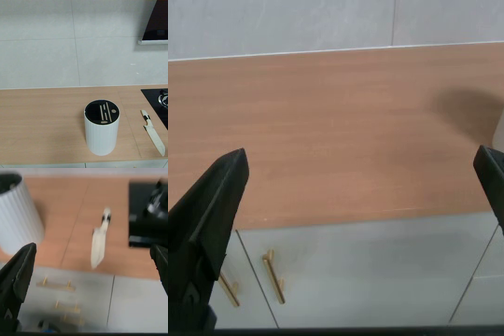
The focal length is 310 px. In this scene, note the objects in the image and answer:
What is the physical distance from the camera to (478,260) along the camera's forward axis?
0.509 metres

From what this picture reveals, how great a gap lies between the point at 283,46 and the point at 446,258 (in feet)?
2.167

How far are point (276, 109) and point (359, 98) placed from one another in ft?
0.558

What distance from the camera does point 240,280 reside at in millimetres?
481

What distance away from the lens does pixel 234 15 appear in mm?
755

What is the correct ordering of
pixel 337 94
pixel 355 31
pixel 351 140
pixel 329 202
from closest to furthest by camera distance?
pixel 329 202
pixel 351 140
pixel 337 94
pixel 355 31

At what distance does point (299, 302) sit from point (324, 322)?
0.126 metres

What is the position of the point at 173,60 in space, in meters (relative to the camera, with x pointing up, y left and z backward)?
(0.291, 0.438, -0.819)

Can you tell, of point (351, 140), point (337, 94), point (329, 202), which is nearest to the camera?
point (329, 202)

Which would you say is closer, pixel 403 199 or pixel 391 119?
pixel 403 199

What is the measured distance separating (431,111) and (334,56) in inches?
13.56

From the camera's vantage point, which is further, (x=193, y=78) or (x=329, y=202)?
(x=193, y=78)

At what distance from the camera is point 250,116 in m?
0.588

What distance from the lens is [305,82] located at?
2.251 feet

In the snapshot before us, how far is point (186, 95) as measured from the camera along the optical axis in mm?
659

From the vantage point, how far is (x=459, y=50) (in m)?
0.808

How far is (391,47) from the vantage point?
2.746ft

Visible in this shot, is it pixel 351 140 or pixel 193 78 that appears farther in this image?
pixel 193 78

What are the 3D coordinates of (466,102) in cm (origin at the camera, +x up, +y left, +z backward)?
(12.9, -25.9, -59.7)

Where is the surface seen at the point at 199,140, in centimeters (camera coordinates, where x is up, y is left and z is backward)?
(4.8, 24.1, -53.3)

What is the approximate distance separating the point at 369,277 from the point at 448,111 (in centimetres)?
34.1

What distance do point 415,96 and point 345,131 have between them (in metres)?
0.190

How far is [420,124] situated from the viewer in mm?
546
